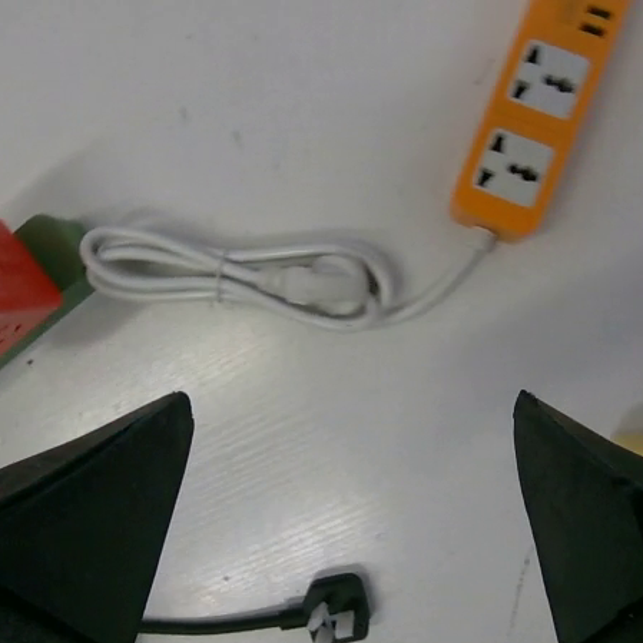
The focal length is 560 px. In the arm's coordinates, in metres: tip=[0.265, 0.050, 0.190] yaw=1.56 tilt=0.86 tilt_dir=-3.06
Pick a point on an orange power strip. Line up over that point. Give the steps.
Orange power strip: at (566, 39)
Where the gripper would land: (396, 365)
Offset right in the picture ≈ 0.091 m
Offset up in the picture ≈ 0.172 m
Picture right, in the arm's axes = (cos(yaw), sin(yaw)) = (cos(1.56), sin(1.56)) = (0.011, 1.000)
Picture up, in the arm's axes = (-sin(yaw), cos(yaw)) = (-1.000, 0.011)
Move = offset right · picture right + offset up · picture up = 0.091 · (0.011, 1.000) + 0.172 · (-1.000, 0.011) = (-0.171, 0.093) m
Goal = tip + move = (0.265, 0.050) + (-0.171, 0.093) = (0.094, 0.143) m
Distance to move = √((-0.171)² + 0.093²) = 0.195 m
Lined up to begin with (within 0.02 m)? 0.195 ≥ 0.02, so no
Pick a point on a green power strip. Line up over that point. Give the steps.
Green power strip: at (50, 237)
Where the gripper would land: (396, 365)
Offset right in the picture ≈ -0.195 m
Offset up in the picture ≈ 0.074 m
Picture right, in the arm's axes = (cos(yaw), sin(yaw)) = (cos(1.56), sin(1.56)) = (0.011, 1.000)
Picture up, in the arm's axes = (-sin(yaw), cos(yaw)) = (-1.000, 0.011)
Move = offset right · picture right + offset up · picture up = -0.195 · (0.011, 1.000) + 0.074 · (-1.000, 0.011) = (-0.076, -0.194) m
Goal = tip + move = (0.265, 0.050) + (-0.076, -0.194) = (0.189, -0.144) m
Distance to move = √((-0.076)² + (-0.194)²) = 0.208 m
Lined up to begin with (within 0.02 m)? 0.208 ≥ 0.02, so no
